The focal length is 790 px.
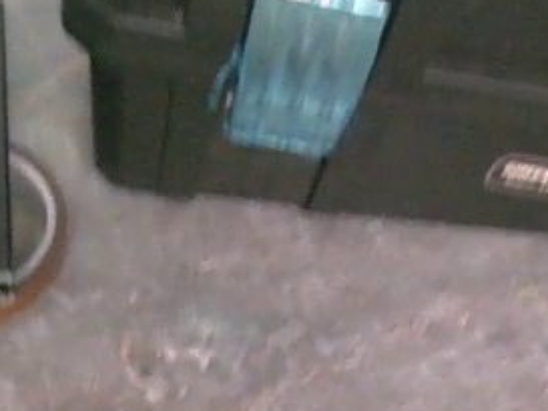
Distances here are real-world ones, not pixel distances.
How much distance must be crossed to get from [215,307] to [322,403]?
0.06 metres

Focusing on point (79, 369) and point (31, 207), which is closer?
point (79, 369)

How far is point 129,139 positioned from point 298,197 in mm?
84

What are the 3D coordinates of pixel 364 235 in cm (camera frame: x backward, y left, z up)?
(-38.7, -4.5, -1.5)

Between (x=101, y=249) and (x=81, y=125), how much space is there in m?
0.07

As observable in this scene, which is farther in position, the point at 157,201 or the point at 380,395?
the point at 157,201

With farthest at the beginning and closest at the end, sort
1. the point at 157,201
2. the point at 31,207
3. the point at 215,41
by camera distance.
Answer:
the point at 157,201 → the point at 31,207 → the point at 215,41

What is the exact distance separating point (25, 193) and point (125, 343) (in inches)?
3.07

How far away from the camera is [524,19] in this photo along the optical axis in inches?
11.44

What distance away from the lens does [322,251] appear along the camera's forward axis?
0.38 meters

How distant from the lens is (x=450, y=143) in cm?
34.1

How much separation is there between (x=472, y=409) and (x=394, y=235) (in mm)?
98

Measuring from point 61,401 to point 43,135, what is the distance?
0.449 ft

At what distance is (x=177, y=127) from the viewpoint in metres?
0.33

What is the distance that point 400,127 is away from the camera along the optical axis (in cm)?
33.0

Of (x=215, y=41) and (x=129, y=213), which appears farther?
(x=129, y=213)

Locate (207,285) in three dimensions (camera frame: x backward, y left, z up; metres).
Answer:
(-0.352, 0.029, -0.036)

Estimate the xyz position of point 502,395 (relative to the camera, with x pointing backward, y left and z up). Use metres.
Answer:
(-0.341, -0.104, -0.087)

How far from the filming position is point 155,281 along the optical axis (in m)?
0.35

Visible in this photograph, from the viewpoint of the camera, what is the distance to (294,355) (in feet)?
1.10

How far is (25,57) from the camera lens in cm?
41.8

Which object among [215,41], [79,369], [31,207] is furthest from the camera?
[31,207]

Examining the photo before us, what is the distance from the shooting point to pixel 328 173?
0.36 metres
